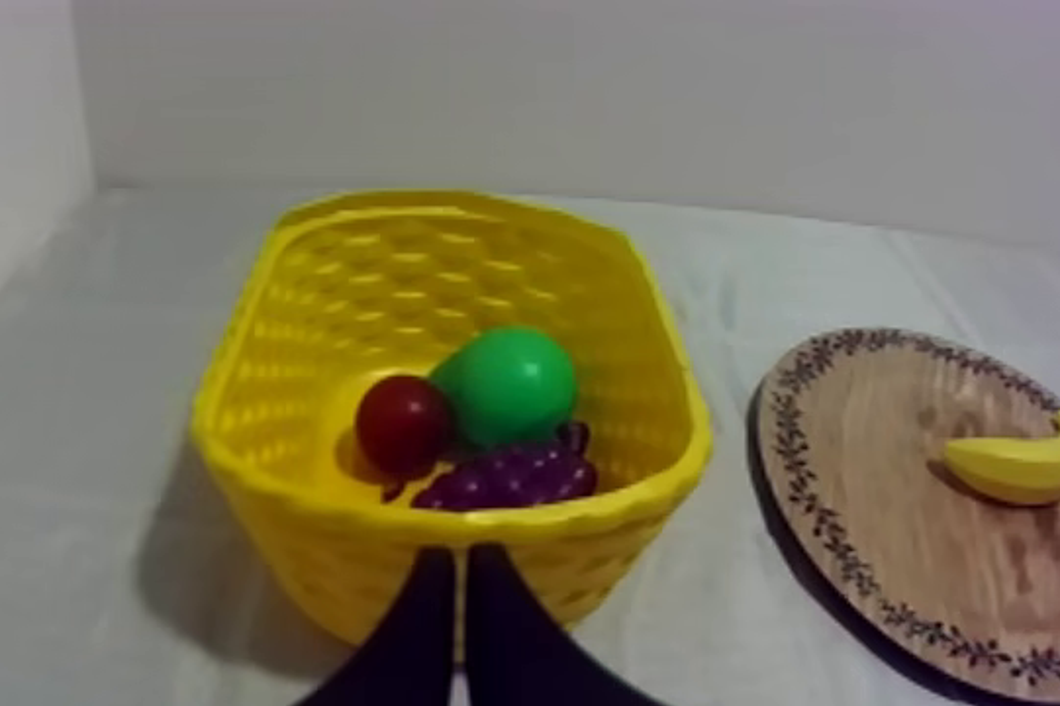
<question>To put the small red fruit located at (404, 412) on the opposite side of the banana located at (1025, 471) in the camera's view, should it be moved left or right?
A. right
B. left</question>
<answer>A</answer>
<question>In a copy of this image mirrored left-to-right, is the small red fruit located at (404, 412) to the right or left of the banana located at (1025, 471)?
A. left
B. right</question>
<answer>B</answer>
